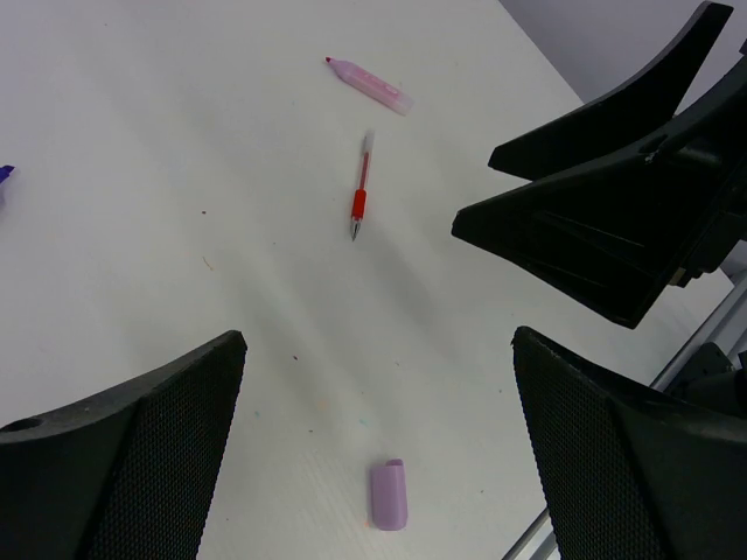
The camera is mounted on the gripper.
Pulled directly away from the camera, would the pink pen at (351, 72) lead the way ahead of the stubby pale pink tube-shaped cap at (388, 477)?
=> Yes
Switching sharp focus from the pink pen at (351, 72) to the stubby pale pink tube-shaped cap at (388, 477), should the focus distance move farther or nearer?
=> Nearer
